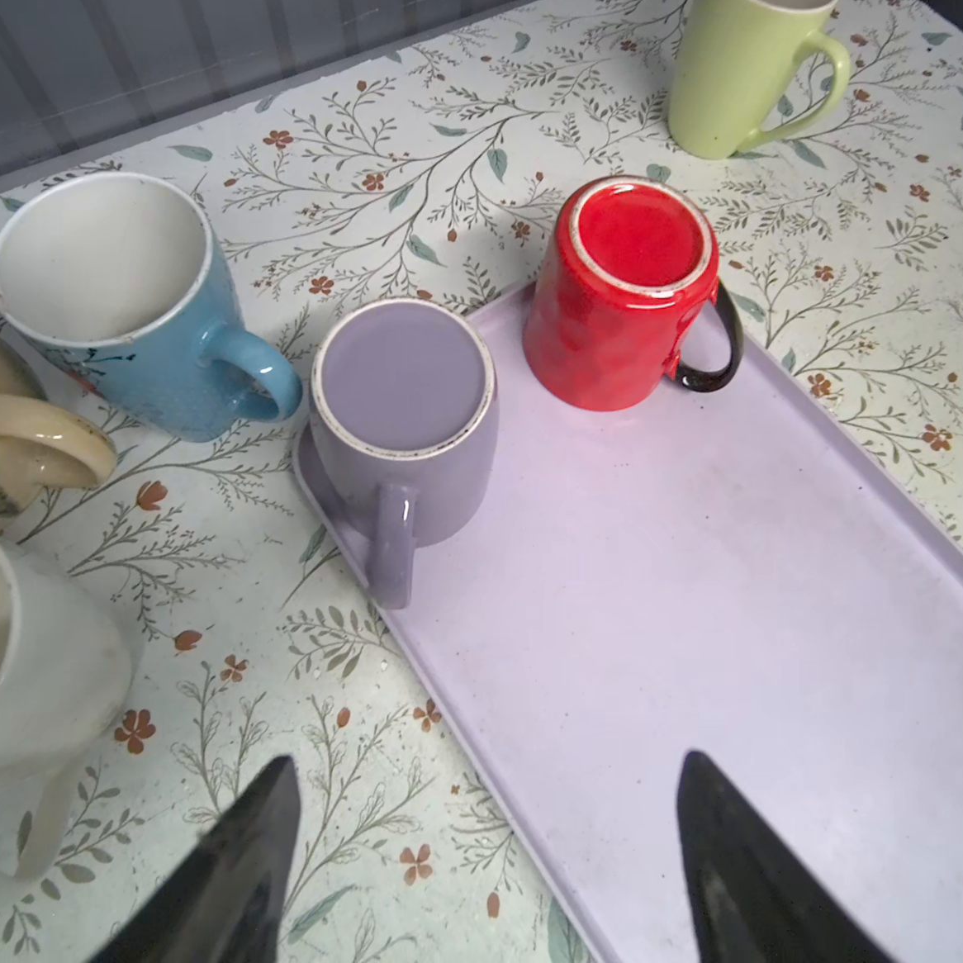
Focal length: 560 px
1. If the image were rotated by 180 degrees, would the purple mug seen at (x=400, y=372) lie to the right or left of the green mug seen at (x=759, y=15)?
right
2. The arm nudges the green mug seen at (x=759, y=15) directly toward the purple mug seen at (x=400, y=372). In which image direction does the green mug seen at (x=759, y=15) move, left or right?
left
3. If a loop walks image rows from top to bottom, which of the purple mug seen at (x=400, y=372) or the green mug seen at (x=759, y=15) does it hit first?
the green mug
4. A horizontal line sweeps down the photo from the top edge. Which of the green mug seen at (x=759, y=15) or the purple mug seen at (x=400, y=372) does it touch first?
the green mug
